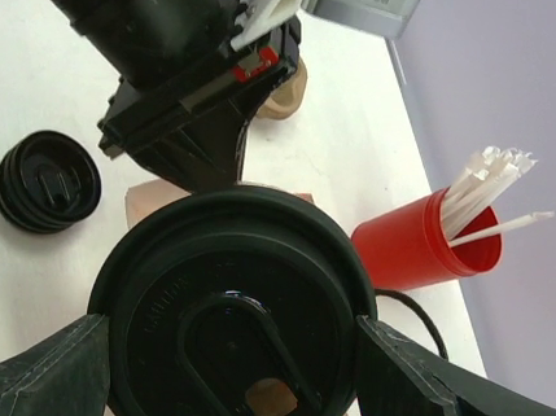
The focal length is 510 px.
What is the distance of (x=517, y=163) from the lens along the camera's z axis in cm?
57.6

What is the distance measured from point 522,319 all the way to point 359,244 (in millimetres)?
275

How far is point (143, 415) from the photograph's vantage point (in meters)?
0.138

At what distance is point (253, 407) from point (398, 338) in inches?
1.98

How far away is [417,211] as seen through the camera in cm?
61.1

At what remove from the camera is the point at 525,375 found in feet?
2.455

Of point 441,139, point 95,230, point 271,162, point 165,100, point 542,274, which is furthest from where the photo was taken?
point 441,139

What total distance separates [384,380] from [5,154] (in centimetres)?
44.0

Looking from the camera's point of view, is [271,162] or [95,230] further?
[271,162]

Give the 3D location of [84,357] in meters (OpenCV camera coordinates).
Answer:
(-0.042, 0.032, 0.106)

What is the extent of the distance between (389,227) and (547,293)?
258 millimetres

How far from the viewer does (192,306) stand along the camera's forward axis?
0.444 feet

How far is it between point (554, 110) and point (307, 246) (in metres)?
0.670

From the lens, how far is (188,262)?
0.444 ft

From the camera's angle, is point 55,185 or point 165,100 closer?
point 165,100

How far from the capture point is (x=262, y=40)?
21.1 centimetres

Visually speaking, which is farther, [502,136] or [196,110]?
[502,136]

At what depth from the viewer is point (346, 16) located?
7.86 inches

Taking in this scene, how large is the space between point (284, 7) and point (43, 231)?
1.201 feet

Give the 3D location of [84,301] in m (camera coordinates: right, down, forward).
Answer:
(-0.192, 0.093, 0.488)

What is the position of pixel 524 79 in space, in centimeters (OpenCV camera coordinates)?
(33.2, -17.3, 72.7)

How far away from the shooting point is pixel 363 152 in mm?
771

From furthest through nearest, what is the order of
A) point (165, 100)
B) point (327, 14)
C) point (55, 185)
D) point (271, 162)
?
point (271, 162) → point (55, 185) → point (165, 100) → point (327, 14)
